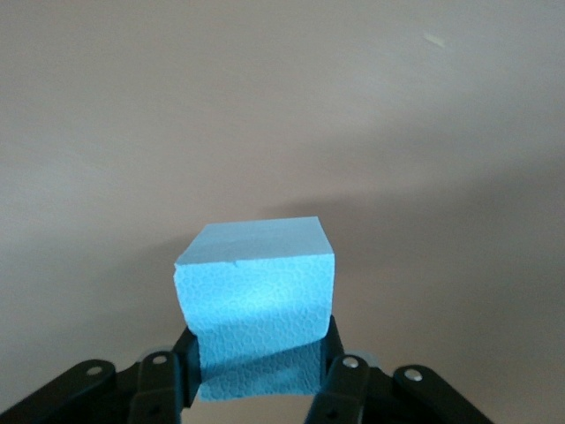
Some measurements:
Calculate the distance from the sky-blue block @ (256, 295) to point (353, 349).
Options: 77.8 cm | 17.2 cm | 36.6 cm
17.2 cm
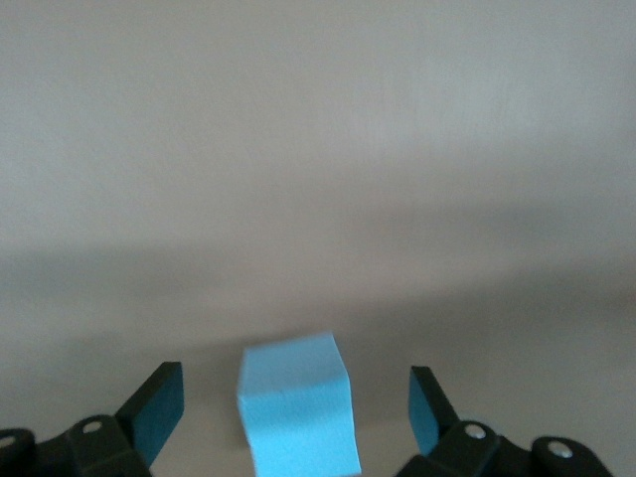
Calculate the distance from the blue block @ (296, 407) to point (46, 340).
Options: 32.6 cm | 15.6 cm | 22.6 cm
15.6 cm
